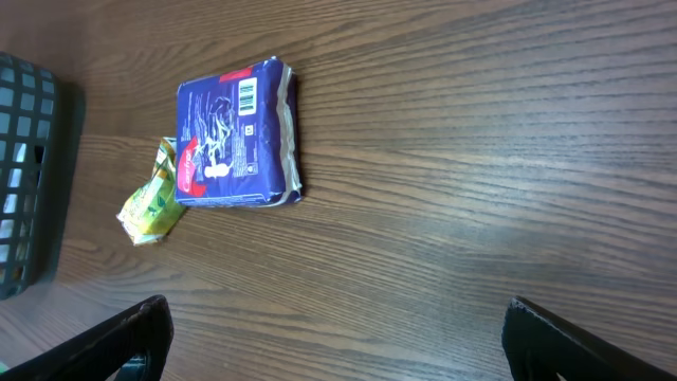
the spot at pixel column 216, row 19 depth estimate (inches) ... 16.2
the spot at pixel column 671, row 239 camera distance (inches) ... 8.3
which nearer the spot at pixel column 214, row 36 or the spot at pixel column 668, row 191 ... spot at pixel column 668, row 191
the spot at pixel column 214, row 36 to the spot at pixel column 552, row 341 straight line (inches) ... 17.6
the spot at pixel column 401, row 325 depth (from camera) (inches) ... 11.3
